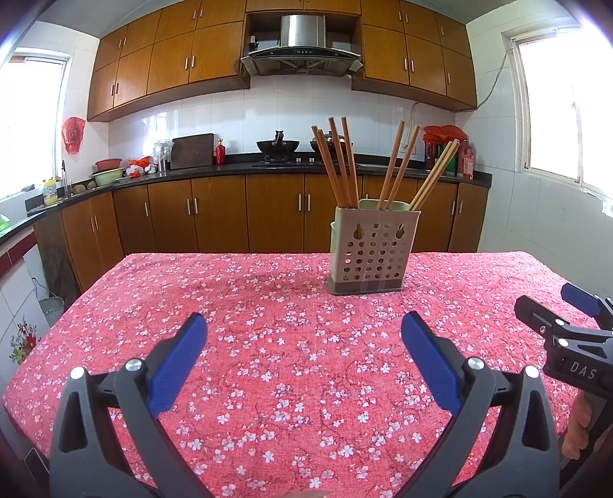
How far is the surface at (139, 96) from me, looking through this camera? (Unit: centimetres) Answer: 124
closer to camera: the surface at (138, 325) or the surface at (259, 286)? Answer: surface at (138, 325)
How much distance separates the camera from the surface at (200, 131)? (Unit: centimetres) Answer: 175
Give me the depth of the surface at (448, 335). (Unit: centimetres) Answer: 26
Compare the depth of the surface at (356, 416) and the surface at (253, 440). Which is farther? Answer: surface at (356, 416)
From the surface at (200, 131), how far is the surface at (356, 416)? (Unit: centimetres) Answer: 221
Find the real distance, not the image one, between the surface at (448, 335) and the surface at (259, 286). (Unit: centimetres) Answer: 30
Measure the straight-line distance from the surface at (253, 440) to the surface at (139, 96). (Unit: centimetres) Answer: 221
